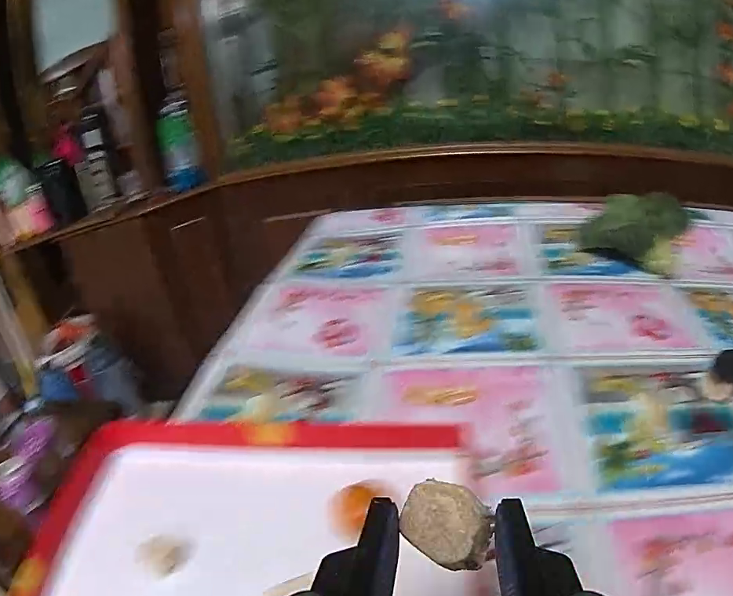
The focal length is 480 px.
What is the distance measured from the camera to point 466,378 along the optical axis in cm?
36.4

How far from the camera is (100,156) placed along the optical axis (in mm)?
1582

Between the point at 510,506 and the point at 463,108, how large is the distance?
4.579 ft

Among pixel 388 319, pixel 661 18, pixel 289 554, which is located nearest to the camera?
pixel 289 554

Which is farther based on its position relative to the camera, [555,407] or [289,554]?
[555,407]

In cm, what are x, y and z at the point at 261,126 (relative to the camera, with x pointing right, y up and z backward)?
(-34.0, 54.7, -144.6)

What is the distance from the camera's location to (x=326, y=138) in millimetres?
1402

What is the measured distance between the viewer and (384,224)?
26.66 inches

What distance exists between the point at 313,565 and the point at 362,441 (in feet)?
0.279

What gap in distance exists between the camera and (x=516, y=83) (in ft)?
4.172

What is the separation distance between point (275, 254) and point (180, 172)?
419 mm

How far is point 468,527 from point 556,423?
22.2 centimetres

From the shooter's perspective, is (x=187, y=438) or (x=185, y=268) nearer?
(x=187, y=438)

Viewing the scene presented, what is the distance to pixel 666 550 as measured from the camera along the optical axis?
0.198m

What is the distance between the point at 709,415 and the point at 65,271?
2268mm

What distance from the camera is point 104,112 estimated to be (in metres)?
1.553

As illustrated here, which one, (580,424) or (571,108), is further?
(571,108)

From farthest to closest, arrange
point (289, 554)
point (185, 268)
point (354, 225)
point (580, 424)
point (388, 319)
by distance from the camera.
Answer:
point (185, 268)
point (354, 225)
point (388, 319)
point (580, 424)
point (289, 554)

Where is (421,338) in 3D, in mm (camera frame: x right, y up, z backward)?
(48, -36, -426)

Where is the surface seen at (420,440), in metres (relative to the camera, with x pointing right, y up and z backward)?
(0.032, -0.086, -0.282)

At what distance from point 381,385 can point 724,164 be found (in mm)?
1364

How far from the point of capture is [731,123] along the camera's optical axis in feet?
3.705

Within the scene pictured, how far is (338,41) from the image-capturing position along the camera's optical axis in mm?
1281
